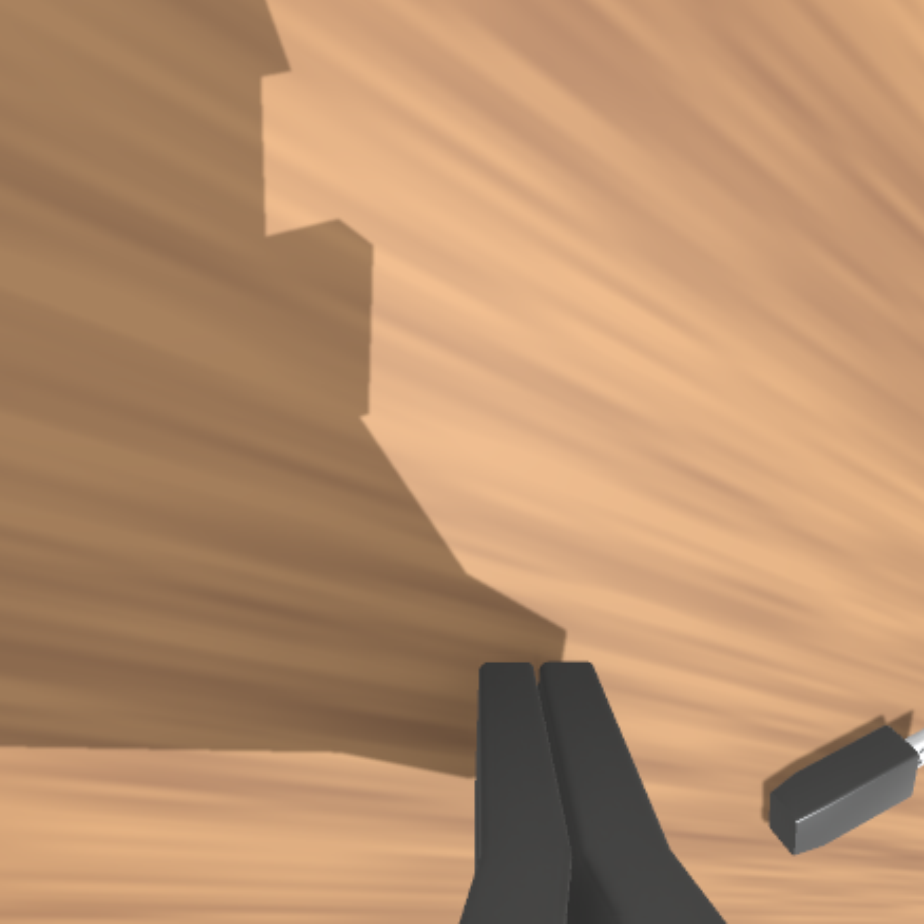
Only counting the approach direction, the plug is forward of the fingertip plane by 2.0 cm.
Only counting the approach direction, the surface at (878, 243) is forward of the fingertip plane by 1.3 cm.
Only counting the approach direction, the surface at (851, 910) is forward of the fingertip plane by 4.0 cm.
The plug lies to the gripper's right.
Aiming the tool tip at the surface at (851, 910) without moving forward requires 8.1 cm to the right and 9.1 cm down.
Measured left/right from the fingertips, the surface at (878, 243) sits 4.2 cm to the right.
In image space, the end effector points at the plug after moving down.
